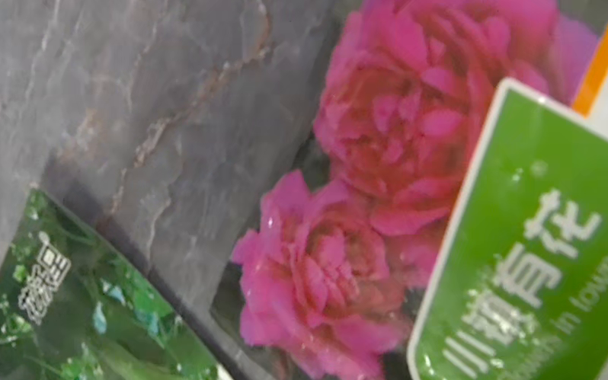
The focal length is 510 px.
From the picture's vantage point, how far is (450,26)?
89 mm

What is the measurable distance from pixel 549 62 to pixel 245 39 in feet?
0.187

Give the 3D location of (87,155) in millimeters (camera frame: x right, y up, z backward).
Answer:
(-55, 9, -128)

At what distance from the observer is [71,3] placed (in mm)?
120

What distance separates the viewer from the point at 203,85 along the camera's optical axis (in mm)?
111

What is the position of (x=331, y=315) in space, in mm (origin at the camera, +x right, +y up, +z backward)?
(6, -24, -111)

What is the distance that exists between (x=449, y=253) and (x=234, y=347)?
5.6 centimetres

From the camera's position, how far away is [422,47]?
0.091 meters

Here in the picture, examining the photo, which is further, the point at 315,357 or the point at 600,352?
the point at 315,357

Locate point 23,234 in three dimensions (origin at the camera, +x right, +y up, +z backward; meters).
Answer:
(-0.078, -0.011, -0.140)

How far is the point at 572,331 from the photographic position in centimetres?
9.3

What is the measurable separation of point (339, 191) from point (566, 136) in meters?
0.041

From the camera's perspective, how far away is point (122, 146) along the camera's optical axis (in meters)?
0.123

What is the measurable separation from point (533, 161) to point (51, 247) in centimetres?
11.8

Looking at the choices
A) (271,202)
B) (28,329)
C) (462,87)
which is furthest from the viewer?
(28,329)

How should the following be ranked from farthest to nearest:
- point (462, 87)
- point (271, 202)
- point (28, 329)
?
1. point (28, 329)
2. point (271, 202)
3. point (462, 87)

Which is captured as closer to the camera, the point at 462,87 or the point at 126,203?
the point at 462,87

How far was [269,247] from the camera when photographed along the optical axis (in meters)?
0.114

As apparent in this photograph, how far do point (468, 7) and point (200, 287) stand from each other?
0.269 ft

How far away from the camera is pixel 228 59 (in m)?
0.107

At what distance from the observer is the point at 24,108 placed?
13.3cm

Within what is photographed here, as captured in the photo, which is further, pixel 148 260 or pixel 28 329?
pixel 28 329
